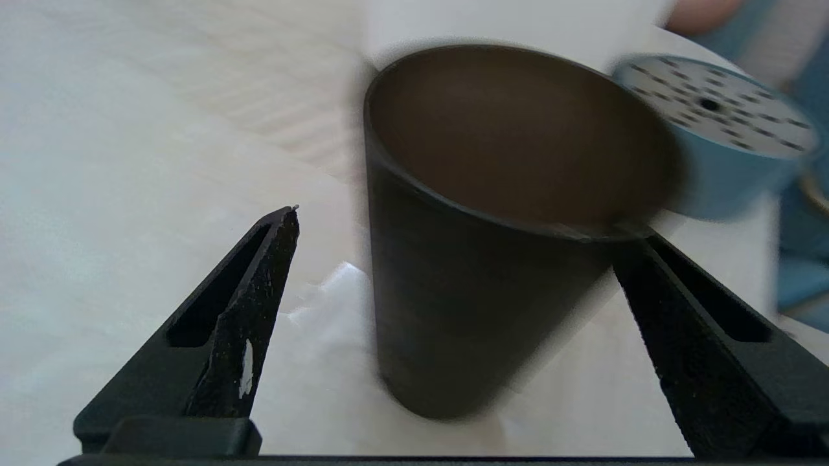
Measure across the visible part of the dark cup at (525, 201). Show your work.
Real size ≈ 8.8 cm
Endpoints: (517, 49), (534, 350)
Size in pixels = √((534 - 517)² + (350 - 49)²) = 301 px
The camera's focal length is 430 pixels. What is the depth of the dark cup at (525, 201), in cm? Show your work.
Depth = focal length · real size / size in pixels = 430 · 8.8 / 301 = 12.6 cm
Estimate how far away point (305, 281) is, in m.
0.213
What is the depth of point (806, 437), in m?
0.066
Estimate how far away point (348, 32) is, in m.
0.436
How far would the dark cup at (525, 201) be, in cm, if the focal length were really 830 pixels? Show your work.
Depth = focal length · real size / size in pixels = 830 · 8.8 / 301 = 24.3 cm
